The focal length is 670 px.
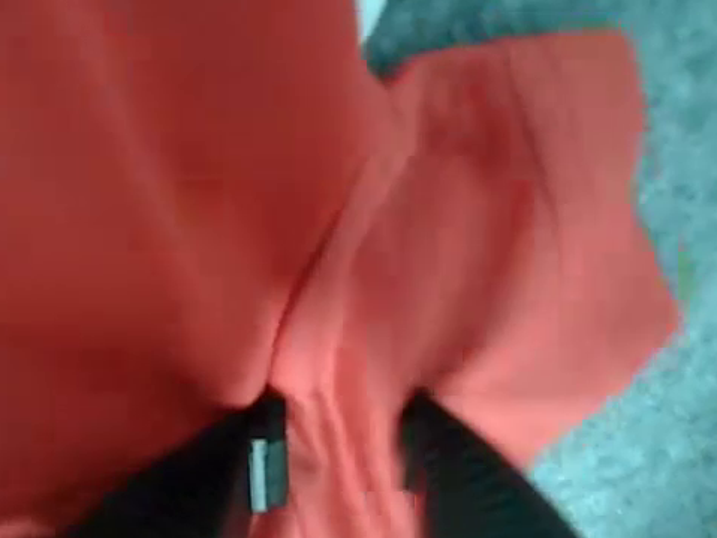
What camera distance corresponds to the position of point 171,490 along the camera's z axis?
9.9cm

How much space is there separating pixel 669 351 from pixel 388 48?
92mm

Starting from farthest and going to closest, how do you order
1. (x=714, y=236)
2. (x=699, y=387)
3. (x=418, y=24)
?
(x=699, y=387) > (x=714, y=236) > (x=418, y=24)

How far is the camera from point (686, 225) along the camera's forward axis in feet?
0.410

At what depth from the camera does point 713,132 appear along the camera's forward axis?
116 mm

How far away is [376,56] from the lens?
91 millimetres

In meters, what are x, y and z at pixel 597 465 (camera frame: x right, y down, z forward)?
(0.055, 0.045, 0.157)

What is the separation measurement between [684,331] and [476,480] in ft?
0.209

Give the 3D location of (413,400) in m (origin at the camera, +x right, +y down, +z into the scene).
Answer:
(0.009, 0.023, 0.116)

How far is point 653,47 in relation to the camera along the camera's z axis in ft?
0.340

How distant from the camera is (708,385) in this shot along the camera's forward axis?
0.153m

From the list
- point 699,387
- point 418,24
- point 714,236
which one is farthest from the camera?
point 699,387

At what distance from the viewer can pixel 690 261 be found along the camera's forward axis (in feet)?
0.427

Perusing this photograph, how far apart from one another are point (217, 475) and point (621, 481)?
4.15 inches

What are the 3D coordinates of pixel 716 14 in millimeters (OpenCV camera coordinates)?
(52, -37, 104)

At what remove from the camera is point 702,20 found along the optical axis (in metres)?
0.104

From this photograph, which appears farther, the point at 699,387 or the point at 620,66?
the point at 699,387

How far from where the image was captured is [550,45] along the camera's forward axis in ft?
0.304

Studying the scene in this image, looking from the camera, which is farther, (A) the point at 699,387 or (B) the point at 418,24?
(A) the point at 699,387

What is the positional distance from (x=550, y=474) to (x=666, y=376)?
1.29 inches
